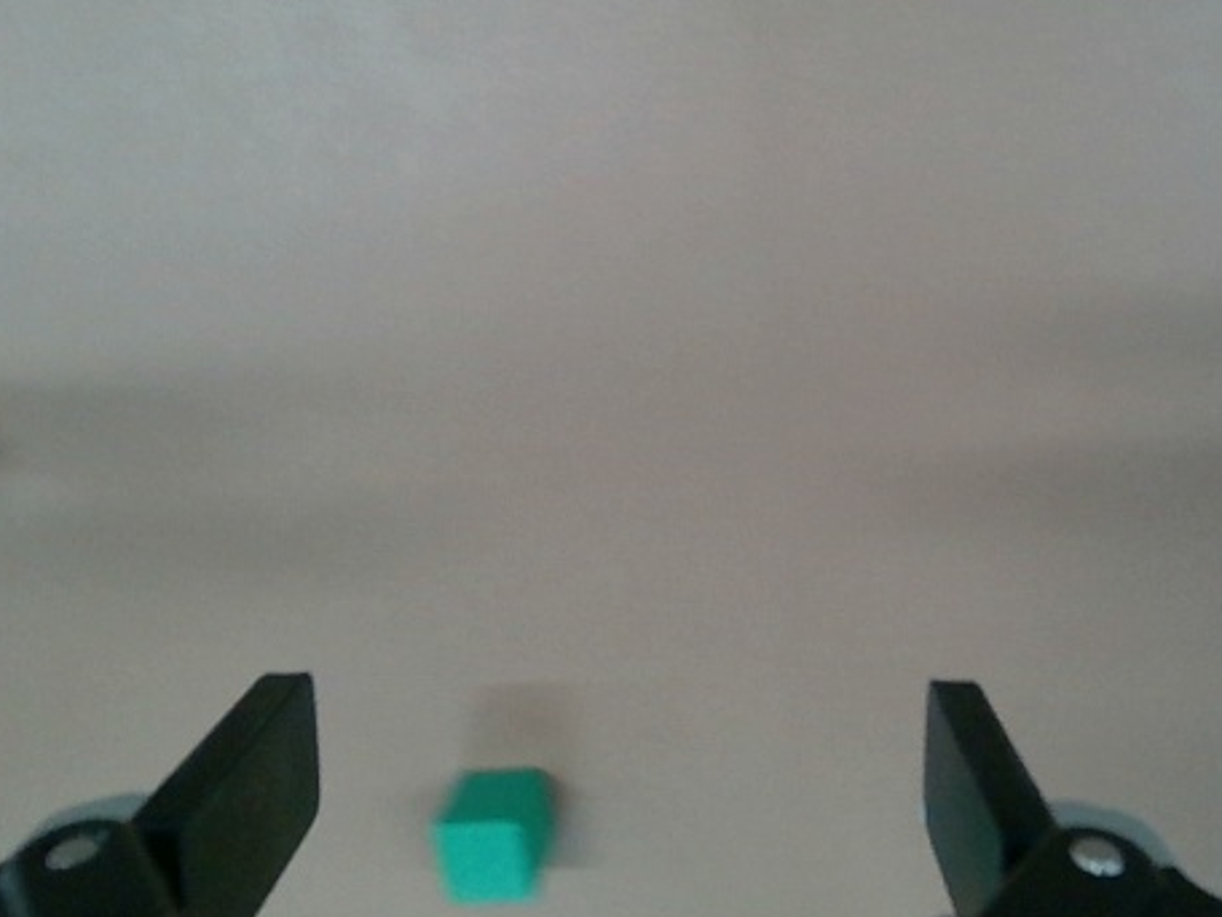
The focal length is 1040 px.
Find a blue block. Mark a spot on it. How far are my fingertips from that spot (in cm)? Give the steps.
Where the fingertips would meet: pixel (632, 706), depth: about 16.4 cm
Blue block: pixel (494, 827), depth: about 55.7 cm
Forward = object depth - fingertip depth = 55.7 - 16.4 = 39.3 cm
Right of the fingertips: about -10.1 cm
Down from the fingertips: about 21.0 cm
Straight-line distance = sqrt(forward^2 + right^2 + down^2) = sqrt(39.3^2 + (-10.1)^2 + 21.0^2) = 45.7 cm
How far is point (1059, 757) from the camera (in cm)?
55.9
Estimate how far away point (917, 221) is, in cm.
51.1
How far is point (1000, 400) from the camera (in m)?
0.524
